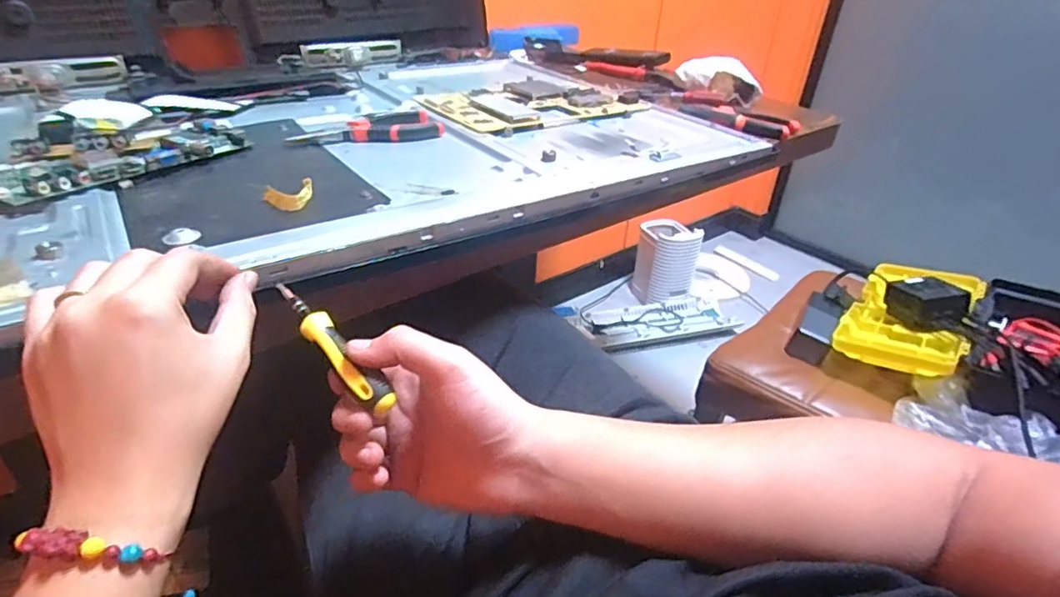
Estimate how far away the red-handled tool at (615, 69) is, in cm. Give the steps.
Edge pixels: (583, 66), (646, 73)
True size parallel to the image plane ≈ 11.5 cm
Size in the image = √((646 − 583)² + (73 − 66)²) = 63 px
Focal length ≈ 560 px
Depth = focal length × true size ÷ size in the image = 560 × 11.5 ÷ 63 = 102.2 cm
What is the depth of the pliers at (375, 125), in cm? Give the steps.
Edge pixels: (284, 140), (444, 126)
True size parallel to the image plane ≈ 17.2 cm
Size in the image = √((444 − 284)² + (140 − 126)²) = 161 px
Depth = focal length × true size ÷ size in the image = 560 × 17.2 ÷ 161 = 59.8 cm
